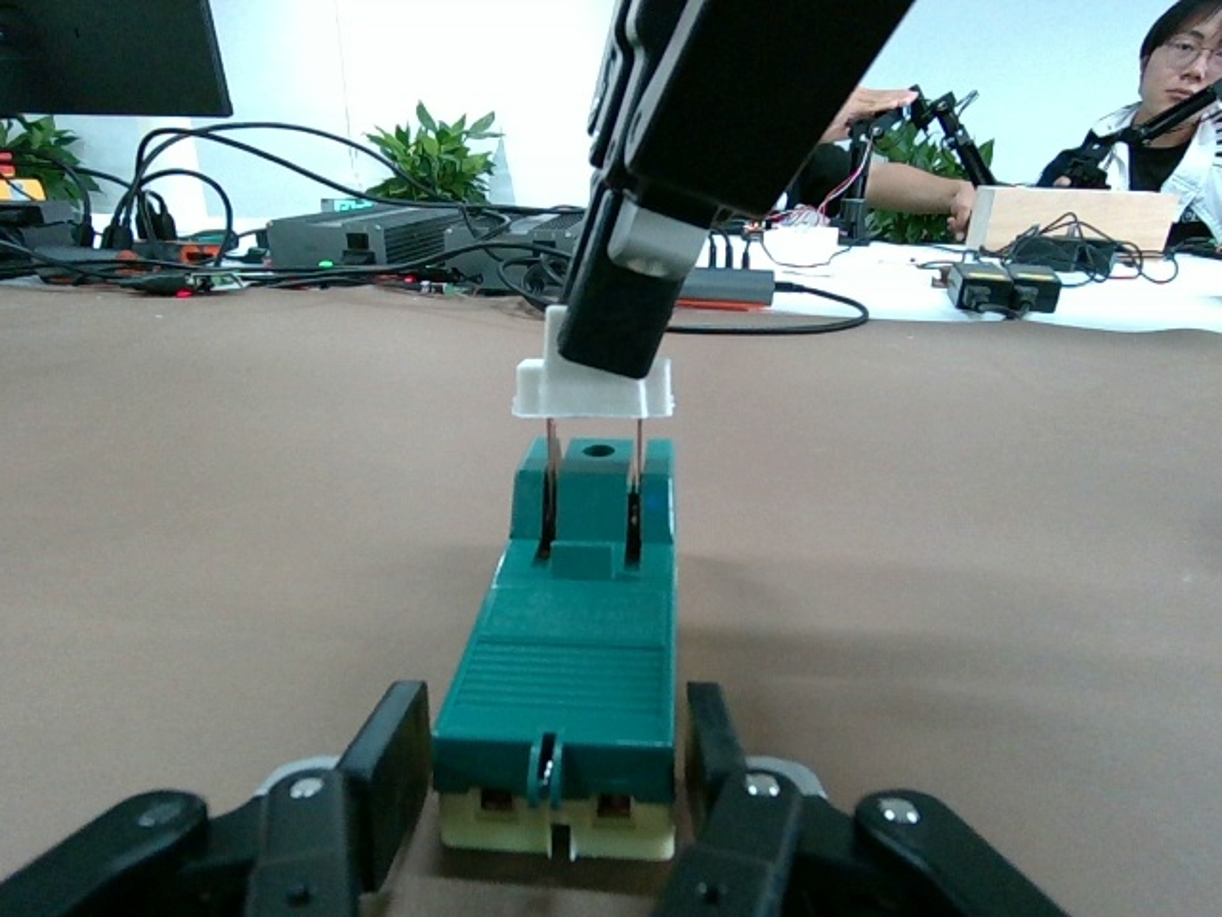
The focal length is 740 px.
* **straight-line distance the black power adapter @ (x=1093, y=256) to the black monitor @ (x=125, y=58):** 113.8 centimeters.
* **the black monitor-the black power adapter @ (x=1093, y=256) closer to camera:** The black monitor.
